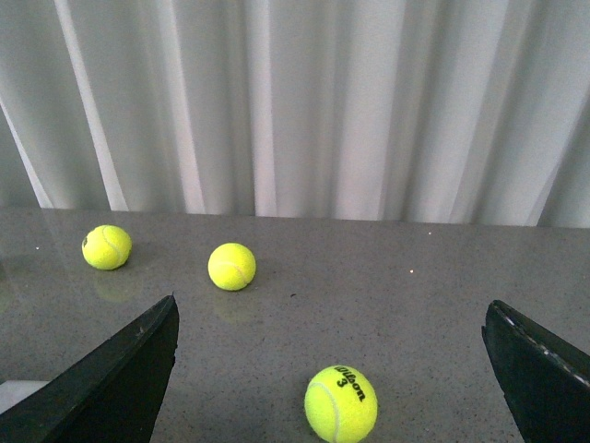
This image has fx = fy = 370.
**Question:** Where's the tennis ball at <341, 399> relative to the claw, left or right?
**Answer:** right

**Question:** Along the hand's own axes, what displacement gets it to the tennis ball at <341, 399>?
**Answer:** right: 1.2 inches, down: 8.6 inches and forward: 4.9 inches

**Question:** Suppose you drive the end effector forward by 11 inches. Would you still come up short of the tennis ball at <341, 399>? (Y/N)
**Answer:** N

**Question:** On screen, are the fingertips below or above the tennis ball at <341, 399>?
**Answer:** above

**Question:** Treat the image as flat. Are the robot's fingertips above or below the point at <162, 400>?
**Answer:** above

